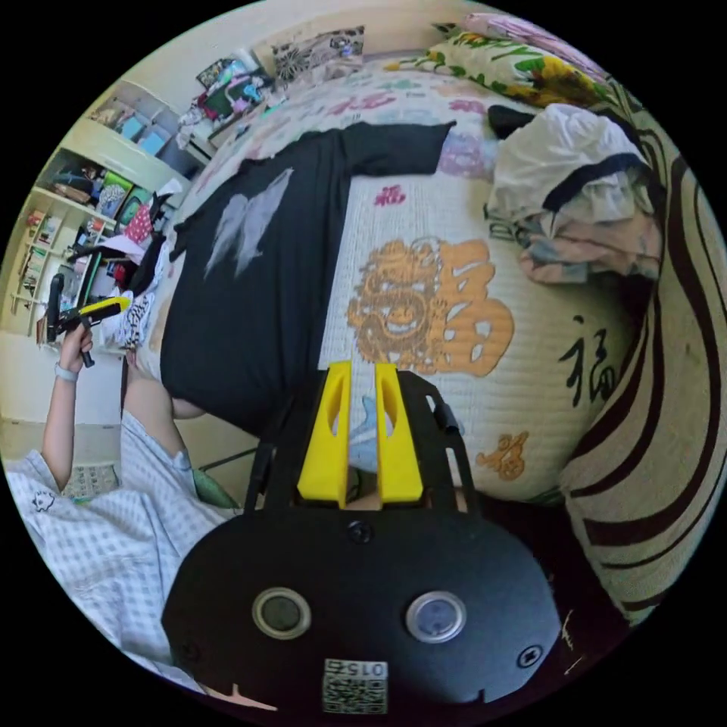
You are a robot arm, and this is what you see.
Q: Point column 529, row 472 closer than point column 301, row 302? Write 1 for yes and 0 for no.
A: 1
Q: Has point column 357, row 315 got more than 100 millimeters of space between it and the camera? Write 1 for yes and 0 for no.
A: 1
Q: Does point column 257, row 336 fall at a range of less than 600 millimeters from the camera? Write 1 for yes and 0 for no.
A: 1
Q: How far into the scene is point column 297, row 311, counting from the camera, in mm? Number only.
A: 257
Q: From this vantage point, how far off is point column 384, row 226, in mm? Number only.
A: 229
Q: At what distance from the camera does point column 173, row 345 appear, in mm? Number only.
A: 365
